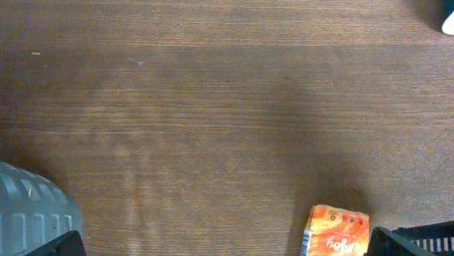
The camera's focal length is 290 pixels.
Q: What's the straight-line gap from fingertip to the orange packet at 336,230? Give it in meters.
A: 0.207 m
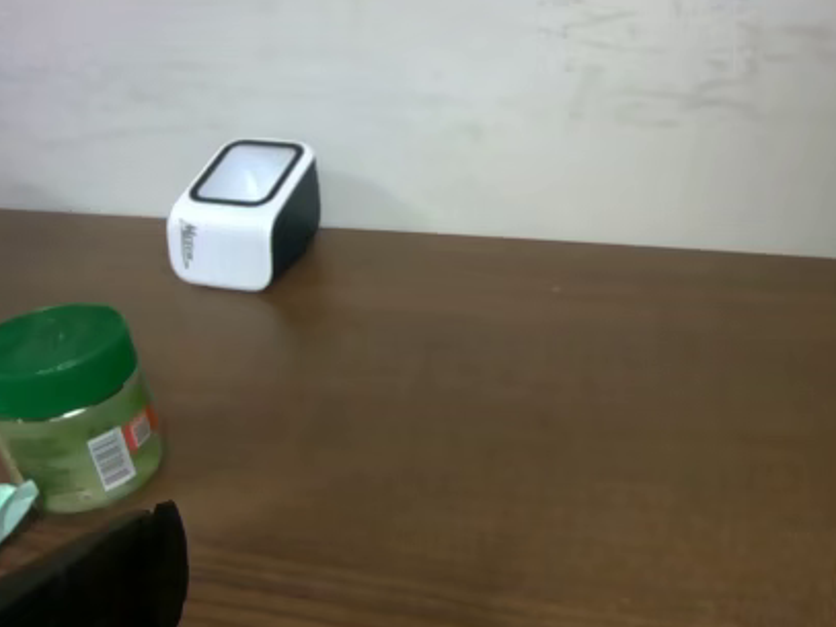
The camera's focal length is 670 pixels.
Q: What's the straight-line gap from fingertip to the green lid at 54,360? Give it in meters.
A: 0.280 m
